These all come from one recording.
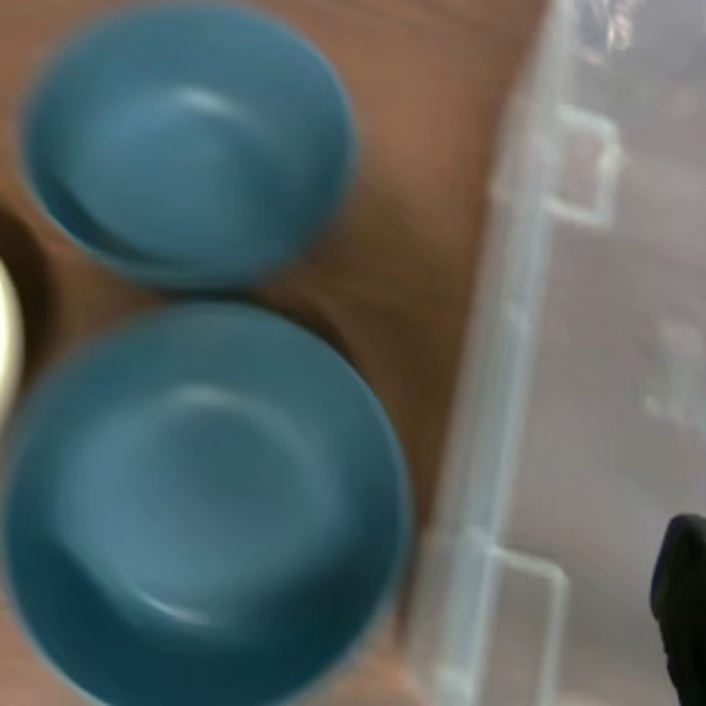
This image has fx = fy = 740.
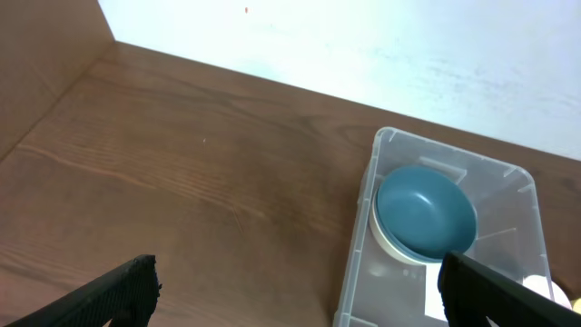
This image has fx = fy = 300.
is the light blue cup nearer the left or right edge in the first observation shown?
Left.
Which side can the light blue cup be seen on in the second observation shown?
Right.
